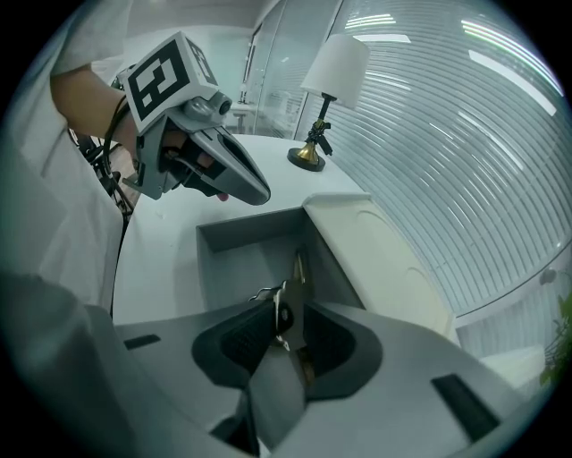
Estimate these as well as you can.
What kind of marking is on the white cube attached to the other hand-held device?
A black-and-white square marker pattern
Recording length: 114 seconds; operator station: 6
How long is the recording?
114 seconds
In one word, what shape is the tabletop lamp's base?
Round
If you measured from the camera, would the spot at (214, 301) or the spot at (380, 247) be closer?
the spot at (214, 301)
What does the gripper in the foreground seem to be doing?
Handling an item at the open box
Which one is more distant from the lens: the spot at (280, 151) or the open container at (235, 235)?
the spot at (280, 151)
